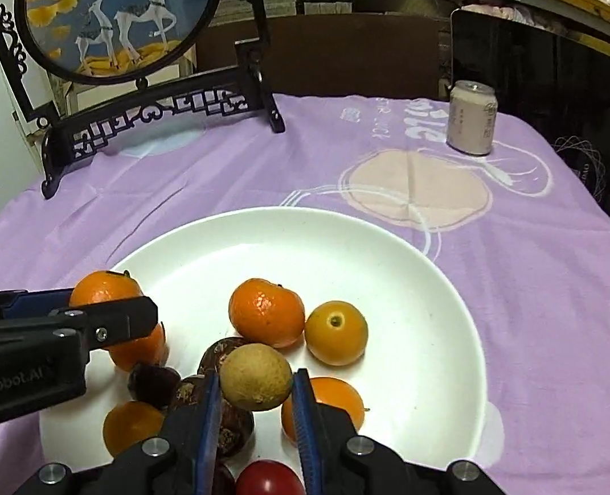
### What distance separates the surface at (505, 310) from the surface at (539, 251)? Roughly is fine.
Around 0.09 meters

### In this image, which is closer: the surface at (338, 322) or the surface at (539, 251)?
The surface at (338, 322)

### Would you say the surface at (113, 353) or the surface at (135, 39) is farther from the camera?
The surface at (135, 39)

### What's the camera's distance to the surface at (125, 456)? Roughly is fine.
Around 0.06 meters

### Between the surface at (125, 456) and the surface at (545, 170), what's the distance? Roughly is fine.
Around 0.50 meters

### Compute the norm of the vector from the surface at (338, 322) to the surface at (135, 39). Roughly is fine.
Around 0.49 meters

